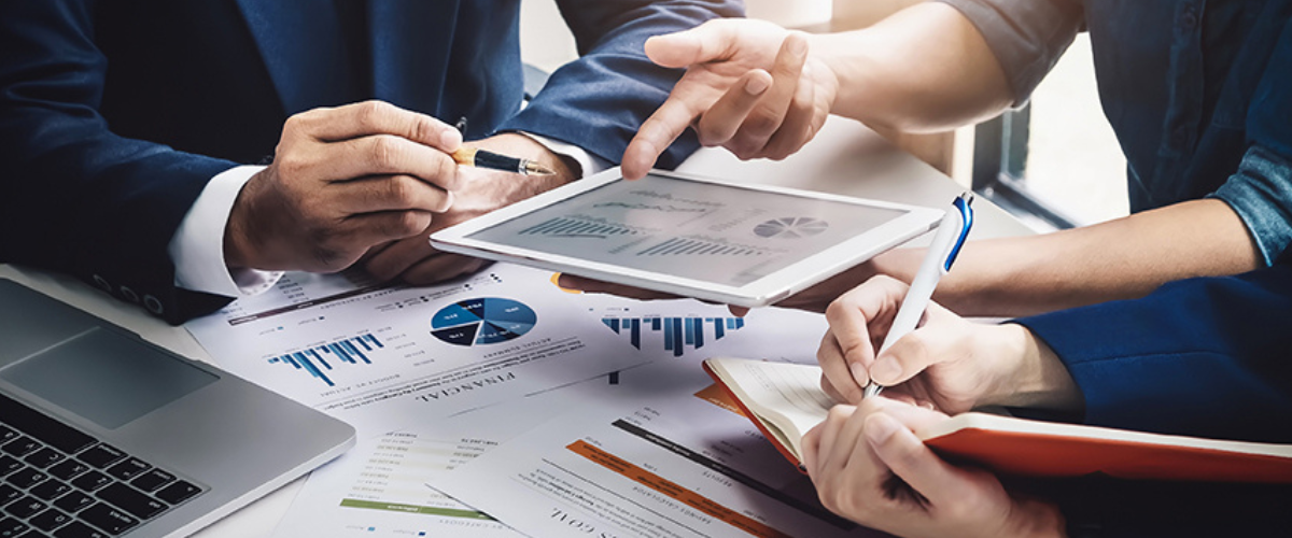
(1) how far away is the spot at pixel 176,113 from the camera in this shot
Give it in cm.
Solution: 104.6 cm
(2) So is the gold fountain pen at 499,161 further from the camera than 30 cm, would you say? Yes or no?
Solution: yes
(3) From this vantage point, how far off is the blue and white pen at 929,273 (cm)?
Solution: 67.7 cm
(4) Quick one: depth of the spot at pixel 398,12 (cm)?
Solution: 102.5 cm
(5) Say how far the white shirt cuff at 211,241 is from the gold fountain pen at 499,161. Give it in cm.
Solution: 18.5 cm
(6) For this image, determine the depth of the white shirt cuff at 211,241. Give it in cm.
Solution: 84.7 cm
